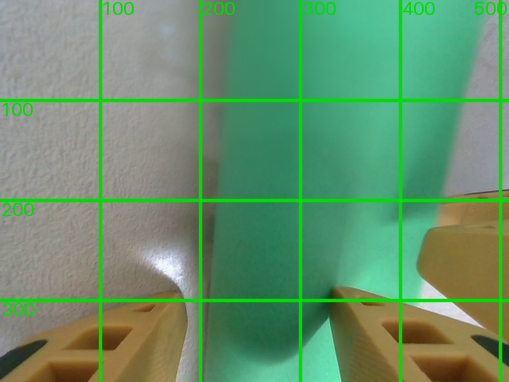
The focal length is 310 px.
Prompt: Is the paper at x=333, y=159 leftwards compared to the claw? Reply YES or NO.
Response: NO.

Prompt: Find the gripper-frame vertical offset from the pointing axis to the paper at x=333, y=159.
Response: The up/down offset of the paper at x=333, y=159 from the tool axis, in the end effector's frame, is 4.4 centimeters up.

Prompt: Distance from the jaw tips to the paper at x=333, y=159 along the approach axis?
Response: The along-axis distance from the fingertips to the paper at x=333, y=159 works out to 0.6 centimeters.

